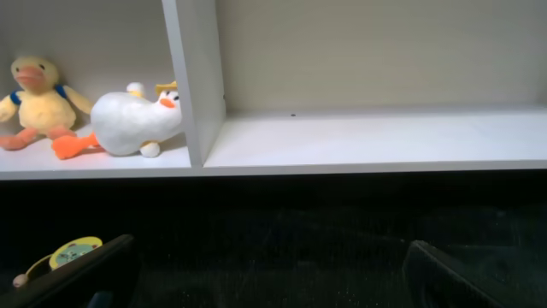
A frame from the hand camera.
For the white duck plush at pixel (133, 122) to have a larger x coordinate than the yellow duck plush at pixel (40, 101), which way must the x-axis increase across the image: right or left? Answer: right
If the centre marker had to be moved to sit on the yellow duck plush at pixel (40, 101), should the marker go right or left? Answer: left
Which way should the camera turn, left or right, for the white duck plush at pixel (133, 122) to still be visible after whatever is at the centre of the current view has left the frame? Answer: left
